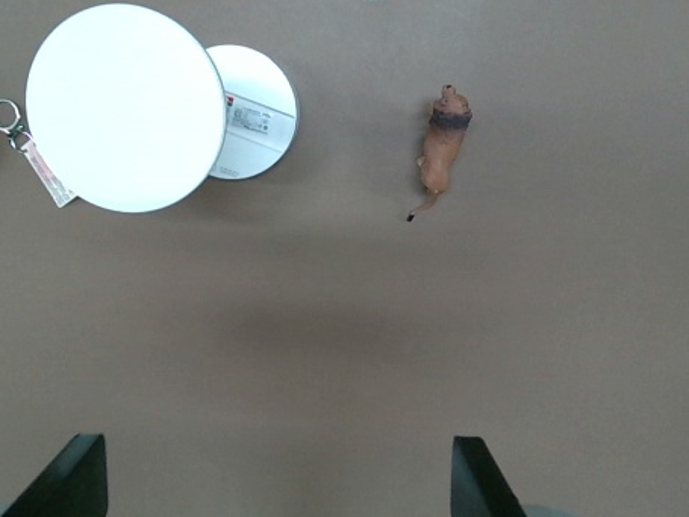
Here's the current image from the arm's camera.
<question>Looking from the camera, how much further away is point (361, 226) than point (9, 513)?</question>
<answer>By about 455 mm.</answer>
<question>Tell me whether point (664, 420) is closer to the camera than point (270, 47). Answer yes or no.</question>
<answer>no</answer>
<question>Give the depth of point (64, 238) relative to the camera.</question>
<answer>570 mm.</answer>
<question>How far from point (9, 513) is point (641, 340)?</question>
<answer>Approximately 607 mm.</answer>
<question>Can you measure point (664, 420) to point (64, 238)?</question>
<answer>Estimated: 637 mm.</answer>
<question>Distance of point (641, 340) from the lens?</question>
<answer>Depth: 601 mm.</answer>
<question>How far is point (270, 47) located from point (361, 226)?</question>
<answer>About 187 mm apart.</answer>
